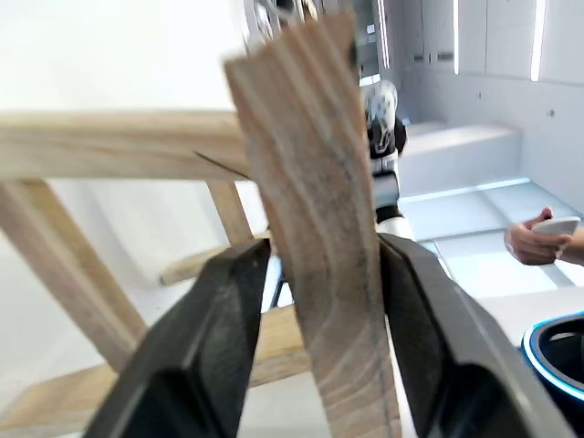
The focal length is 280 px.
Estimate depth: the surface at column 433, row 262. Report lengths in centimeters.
Approximately 6.9 cm
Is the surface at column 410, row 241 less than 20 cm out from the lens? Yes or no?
Yes
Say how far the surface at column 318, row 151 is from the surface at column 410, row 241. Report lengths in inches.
Approximately 1.4 in
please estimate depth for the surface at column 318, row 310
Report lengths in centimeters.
Approximately 8.8 cm
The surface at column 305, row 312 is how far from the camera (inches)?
Approximately 3.5 in
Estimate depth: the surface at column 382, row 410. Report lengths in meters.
Approximately 0.107 m
